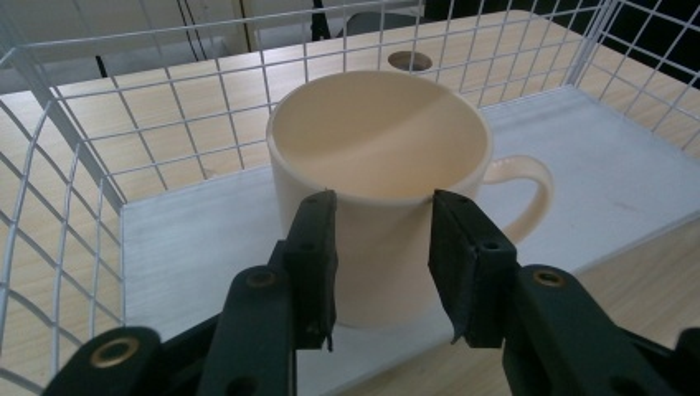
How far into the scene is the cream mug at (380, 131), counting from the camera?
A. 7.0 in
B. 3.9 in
A
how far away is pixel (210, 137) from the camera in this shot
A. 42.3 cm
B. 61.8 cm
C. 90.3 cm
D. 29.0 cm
D
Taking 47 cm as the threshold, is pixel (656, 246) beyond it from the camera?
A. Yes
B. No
B
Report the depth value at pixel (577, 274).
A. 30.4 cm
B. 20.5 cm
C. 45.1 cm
B
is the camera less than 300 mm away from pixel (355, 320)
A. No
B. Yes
B
